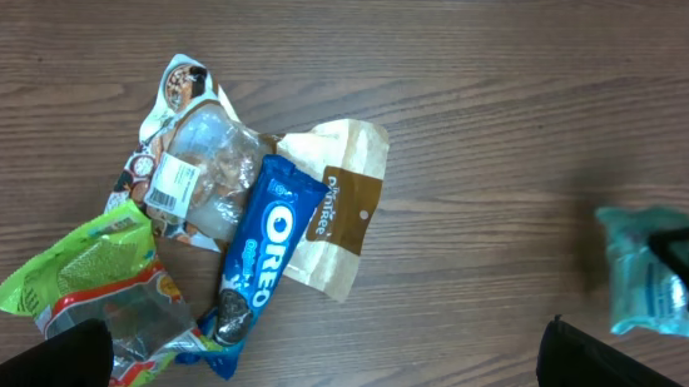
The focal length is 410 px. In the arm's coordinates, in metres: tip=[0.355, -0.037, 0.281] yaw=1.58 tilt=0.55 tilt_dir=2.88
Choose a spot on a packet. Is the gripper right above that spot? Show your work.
Packet: at (191, 168)
Spot straight below the gripper: (271, 263)
Error right in the picture: about -0.066 m
Error up in the picture: about 0.076 m
Picture right, in the arm's axes = (cos(yaw), sin(yaw)) = (cos(1.58), sin(1.58)) = (-0.009, 1.000)
Picture up, in the arm's axes = (-sin(yaw), cos(yaw)) = (-1.000, -0.009)
Move = error right * picture right + error up * picture up = -0.066 * (-0.009, 1.000) + 0.076 * (-1.000, -0.009) = (-0.075, -0.067) m
Target = tip + move = (0.355, -0.037) + (-0.075, -0.067) = (0.280, -0.104) m
Distance to move = sqrt((-0.075)^2 + (-0.067)^2) = 0.101 m
Lined up (within 0.02 m)? 0.101 >= 0.02, so no
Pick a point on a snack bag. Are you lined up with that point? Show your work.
Snack bag: at (97, 278)
Spot straight below the gripper: (271, 263)
Error right in the picture: about -0.132 m
Error up in the picture: about -0.013 m
Picture right, in the arm's axes = (cos(yaw), sin(yaw)) = (cos(1.58), sin(1.58)) = (-0.009, 1.000)
Picture up, in the arm's axes = (-sin(yaw), cos(yaw)) = (-1.000, -0.009)
Move = error right * picture right + error up * picture up = -0.132 * (-0.009, 1.000) + (-0.013) * (-1.000, -0.009) = (0.014, -0.132) m
Target = tip + move = (0.355, -0.037) + (0.014, -0.132) = (0.369, -0.169) m
Distance to move = sqrt(0.014^2 + (-0.132)^2) = 0.133 m
Lined up (within 0.02 m)? 0.133 >= 0.02, so no
